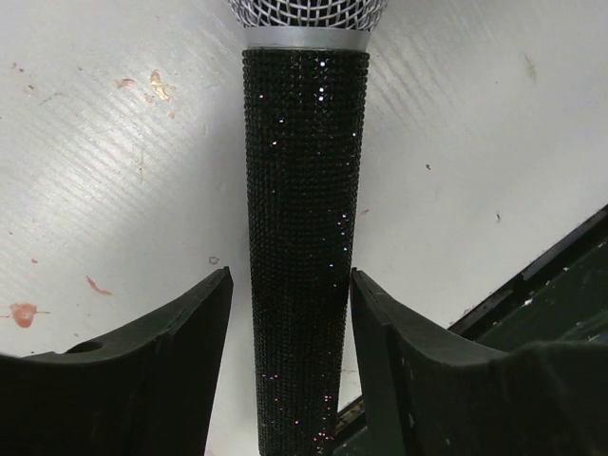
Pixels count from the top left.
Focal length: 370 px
Which one's further back, the spot at [592, 231] or the spot at [123, 147]? -> The farther one is the spot at [592, 231].
Which one's further back, the spot at [252, 258] or the spot at [532, 305]? -> The farther one is the spot at [532, 305].
Which one's further back, the spot at [537, 64] or the spot at [110, 337]? -> The farther one is the spot at [537, 64].
does the spot at [80, 206] sit further than 10 cm away from the lens
Yes or no? -> yes
